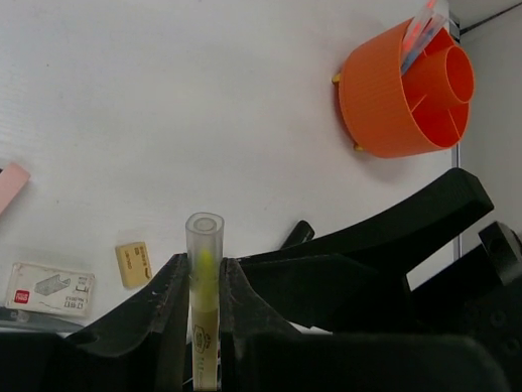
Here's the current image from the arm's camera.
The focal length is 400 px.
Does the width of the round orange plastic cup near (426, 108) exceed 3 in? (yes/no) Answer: yes
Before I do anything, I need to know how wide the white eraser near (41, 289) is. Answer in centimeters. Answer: 3.1 cm
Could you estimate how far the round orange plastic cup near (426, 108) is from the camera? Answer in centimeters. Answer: 43.2 cm
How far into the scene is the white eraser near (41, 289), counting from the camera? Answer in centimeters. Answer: 26.7 cm
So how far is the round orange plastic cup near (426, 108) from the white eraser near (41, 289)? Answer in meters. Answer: 0.423 m
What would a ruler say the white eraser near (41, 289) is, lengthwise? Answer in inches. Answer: 2.1 in
